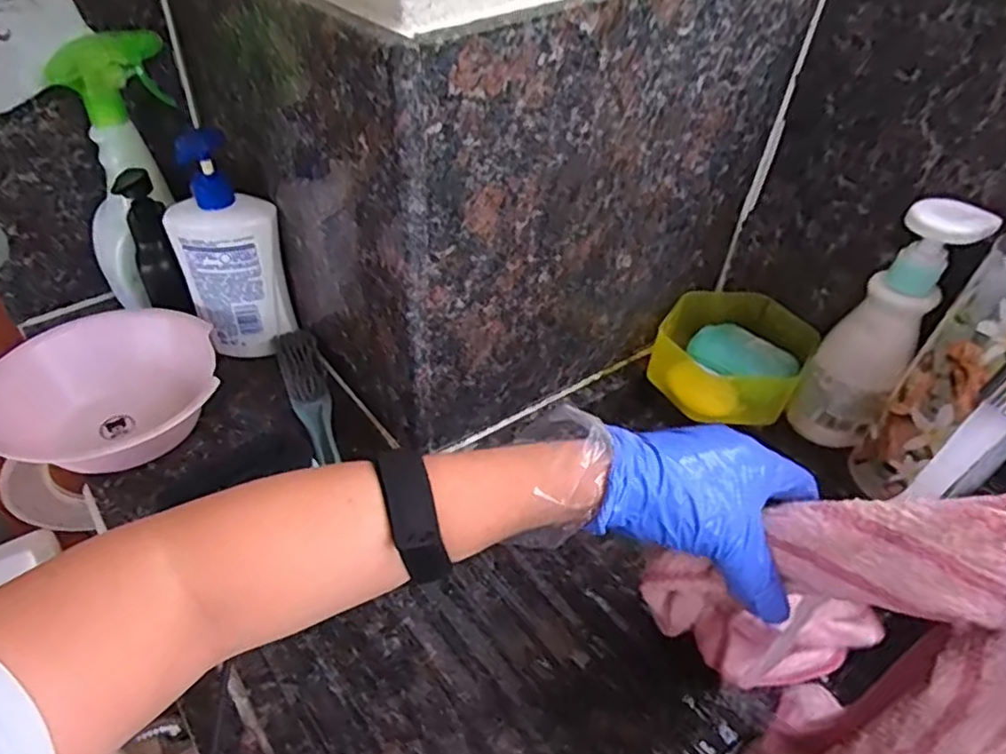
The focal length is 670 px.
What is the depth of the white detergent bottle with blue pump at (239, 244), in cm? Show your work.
Edges: (189, 129), (273, 355)
Real size ≈ 20.2 cm
Size in pixels = √((273 − 189)² + (355 − 129)²) = 241 px
Distance = focal length × real size ÷ size in pixels = 670 × 20.2 ÷ 241 = 56.2 cm
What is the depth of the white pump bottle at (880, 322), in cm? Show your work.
Edges: (964, 201), (809, 440)
Real size ≈ 19.7 cm
Size in pixels = √((964 − 809)² + (440 − 201)²) = 285 px
Distance = focal length × real size ÷ size in pixels = 670 × 19.7 ÷ 285 = 46.3 cm
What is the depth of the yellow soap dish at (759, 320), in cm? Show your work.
Edges: (650, 350), (815, 349)
Real size ≈ 13.9 cm
Size in pixels = √((815 − 650)² + (350 − 349)²) = 165 px
Distance = focal length × real size ÷ size in pixels = 670 × 13.9 ÷ 165 = 56.4 cm
